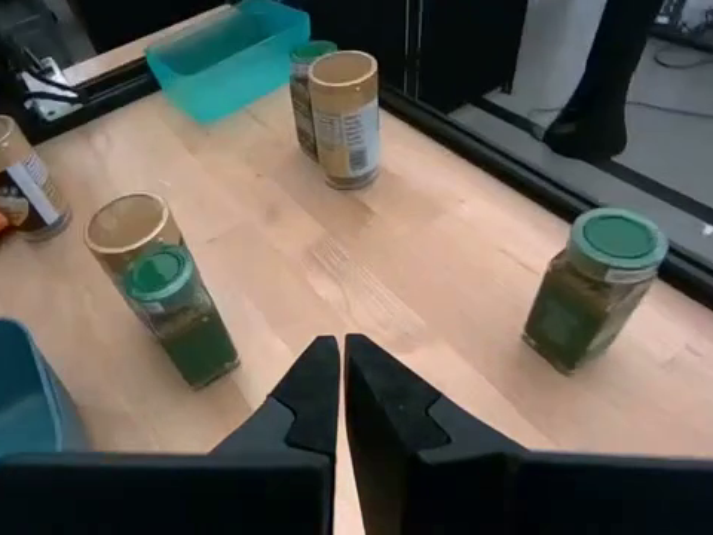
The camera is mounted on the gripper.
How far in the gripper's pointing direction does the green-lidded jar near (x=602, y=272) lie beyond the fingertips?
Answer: Approx. 138 millimeters.
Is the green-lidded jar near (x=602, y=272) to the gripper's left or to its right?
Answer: Right, as far as I can tell.
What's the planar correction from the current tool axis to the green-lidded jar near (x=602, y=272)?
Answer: You'd move 151 millimeters to the right and 33 millimeters down.
